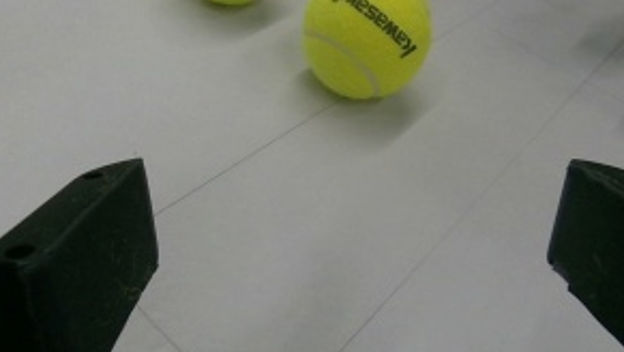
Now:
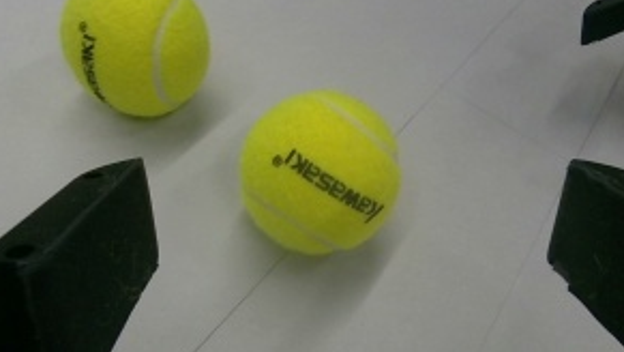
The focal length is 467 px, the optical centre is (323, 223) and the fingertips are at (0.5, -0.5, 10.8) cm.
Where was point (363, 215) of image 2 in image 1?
[399, 48]
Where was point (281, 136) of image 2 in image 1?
out of view
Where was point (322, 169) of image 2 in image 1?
[370, 3]
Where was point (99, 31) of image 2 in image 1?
out of view
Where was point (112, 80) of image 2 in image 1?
out of view
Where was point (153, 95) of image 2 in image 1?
out of view
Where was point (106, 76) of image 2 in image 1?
out of view
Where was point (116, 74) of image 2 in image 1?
out of view
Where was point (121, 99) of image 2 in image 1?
out of view
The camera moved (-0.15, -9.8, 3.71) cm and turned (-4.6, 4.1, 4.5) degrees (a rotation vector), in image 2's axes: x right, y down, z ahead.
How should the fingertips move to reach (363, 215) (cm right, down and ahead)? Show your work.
Match in image 1: (399, 48)
Lens distortion: small
Corrected for the turn = (399, 48) rotated by (4.6, -4.1, -4.5) degrees = (351, 1)
Shift in y = 1 - 215 = -214 px
Pixels from centre = 1 - 223 = -222 px
Depth = (focal length × move down - pixels from centre × move ahead) / shift = (467 × (-9.8) - (-222) × 3.71) / (-214) = (-4576.6 - (-823.62)) / (-214) = -3752.98 / (-214) = 17.5 cm
Right of the camera = (x - centre x) × depth / focal length = (363 - 323) × 17.5 / 467 = 1.5 cm
Down from the camera = (y - centre y) × depth / focal length = (215 - 223) × 17.5 / 467 = -0.3 cm
From the fingertips = (right, down, depth) - fingertips = (1.5, -0.3, 17.5) - (0.5, -0.5, 10.8) = (1.0, 0.2, 6.7) cm
If I closed now, would that point be between the fingertips? no
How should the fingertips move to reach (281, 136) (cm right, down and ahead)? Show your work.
Match in image 1: out of view, so can't triangulate
Depth by eye ≈ 16.9 cm
Right of the camera = (x - centre x) × depth / focal length = (281 - 323) × 16.9 / 467 = -1.5 cm
Down from the camera = (y - centre y) × depth / focal length = (136 - 223) × 16.9 / 467 = -3.1 cm
From the fingertips = (right, down, depth) - fingertips = (-1.5, -3.1, 16.9) - (0.5, -0.5, 10.8) = (-2.0, -2.6, 6.1) cm
If I closed now, would that point be between the fingertips? no
